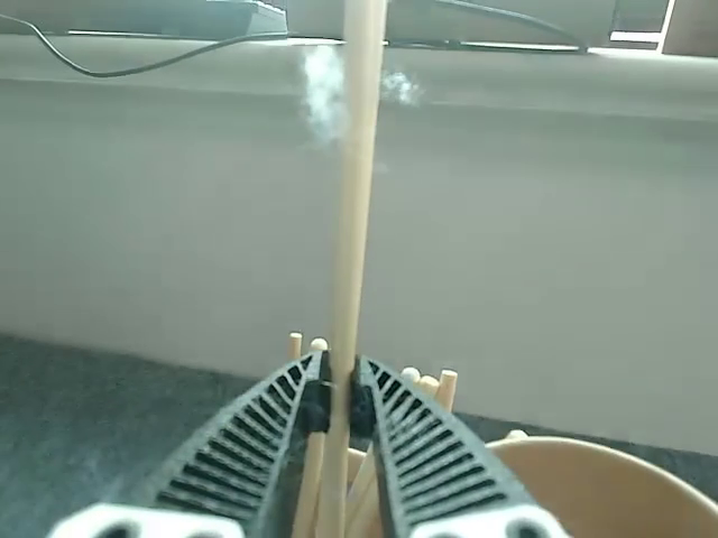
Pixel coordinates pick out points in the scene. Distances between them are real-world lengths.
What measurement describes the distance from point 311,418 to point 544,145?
25.4cm

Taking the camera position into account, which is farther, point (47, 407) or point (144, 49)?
point (47, 407)

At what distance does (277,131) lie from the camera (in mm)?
349

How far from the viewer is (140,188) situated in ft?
1.326

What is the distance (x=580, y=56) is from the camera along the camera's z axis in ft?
0.848

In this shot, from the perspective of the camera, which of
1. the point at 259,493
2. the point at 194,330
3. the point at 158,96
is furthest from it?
the point at 194,330

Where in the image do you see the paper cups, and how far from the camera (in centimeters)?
(596,493), 12.3 centimeters

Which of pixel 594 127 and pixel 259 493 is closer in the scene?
pixel 259 493

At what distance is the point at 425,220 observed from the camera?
0.352 metres

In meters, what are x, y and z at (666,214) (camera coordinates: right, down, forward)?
(0.179, -0.034, 0.308)

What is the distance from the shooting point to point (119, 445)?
0.362 metres

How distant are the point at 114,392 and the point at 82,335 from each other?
0.355 feet

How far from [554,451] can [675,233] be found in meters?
0.246

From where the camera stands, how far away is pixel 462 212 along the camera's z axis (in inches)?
13.49

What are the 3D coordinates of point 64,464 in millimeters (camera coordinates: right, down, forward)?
(-210, 133, 345)

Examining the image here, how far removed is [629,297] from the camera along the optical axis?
33.7cm

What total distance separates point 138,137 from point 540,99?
28.6cm

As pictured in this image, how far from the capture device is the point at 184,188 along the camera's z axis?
0.394 metres
